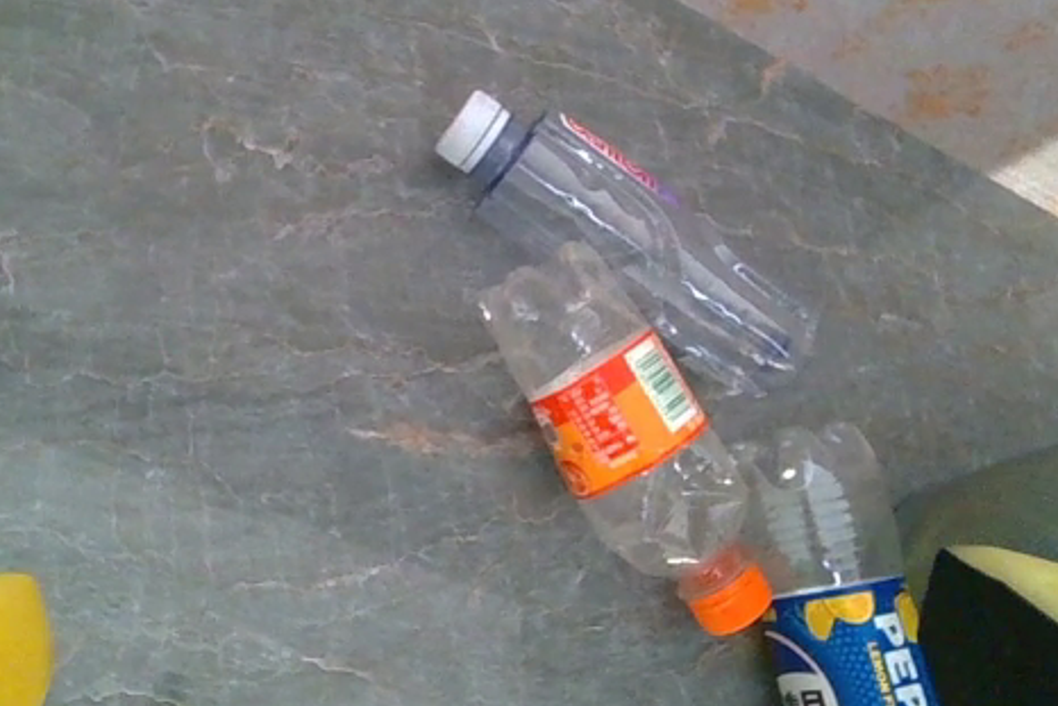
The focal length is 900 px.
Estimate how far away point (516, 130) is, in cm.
36.9
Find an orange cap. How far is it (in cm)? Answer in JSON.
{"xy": [725, 609], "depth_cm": 33.0}
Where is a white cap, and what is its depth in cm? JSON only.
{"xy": [484, 116], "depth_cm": 36.3}
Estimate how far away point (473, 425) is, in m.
0.352
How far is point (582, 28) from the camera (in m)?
0.478
